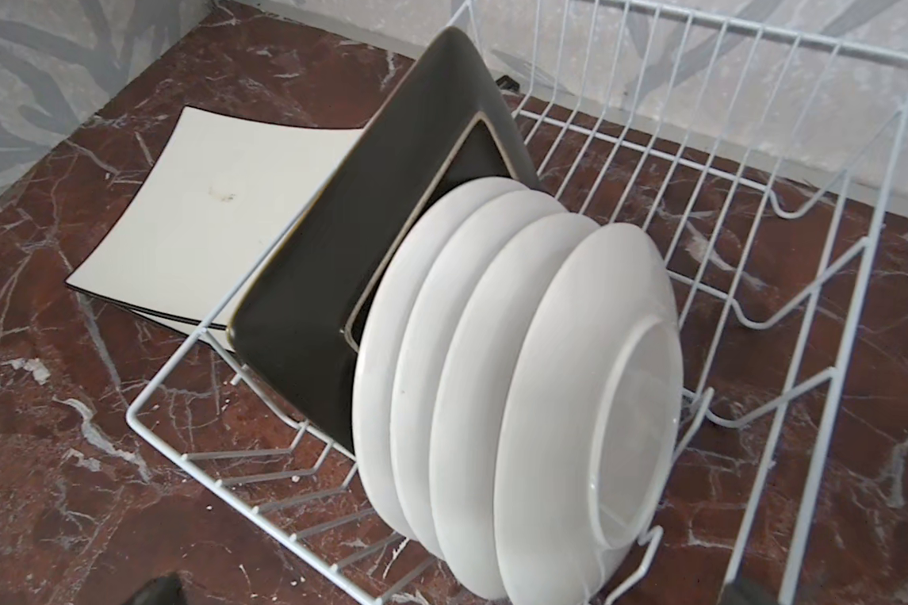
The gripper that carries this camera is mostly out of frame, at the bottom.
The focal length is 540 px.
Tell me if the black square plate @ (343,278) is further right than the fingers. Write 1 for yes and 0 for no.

0

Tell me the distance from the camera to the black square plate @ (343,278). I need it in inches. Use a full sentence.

The distance from the camera to the black square plate @ (343,278) is 9 inches.

